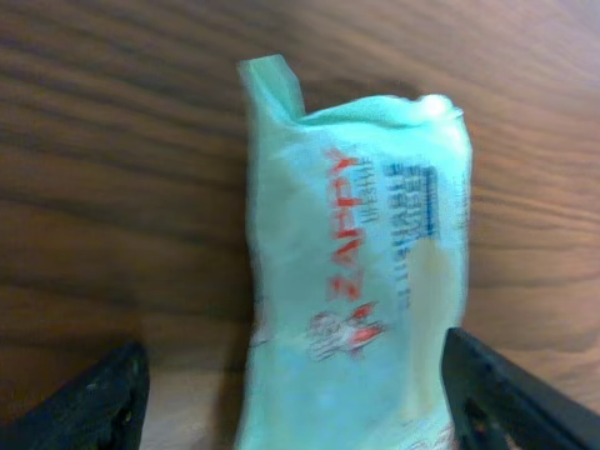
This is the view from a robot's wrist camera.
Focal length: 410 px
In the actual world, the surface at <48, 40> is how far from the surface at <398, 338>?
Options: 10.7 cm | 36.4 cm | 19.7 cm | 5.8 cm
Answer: 10.7 cm
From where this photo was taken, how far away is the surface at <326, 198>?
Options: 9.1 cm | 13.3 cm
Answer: 9.1 cm
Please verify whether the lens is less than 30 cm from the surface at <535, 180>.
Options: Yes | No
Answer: Yes
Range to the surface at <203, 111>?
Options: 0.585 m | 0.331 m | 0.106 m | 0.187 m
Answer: 0.106 m
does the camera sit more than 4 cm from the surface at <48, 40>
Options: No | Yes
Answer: Yes
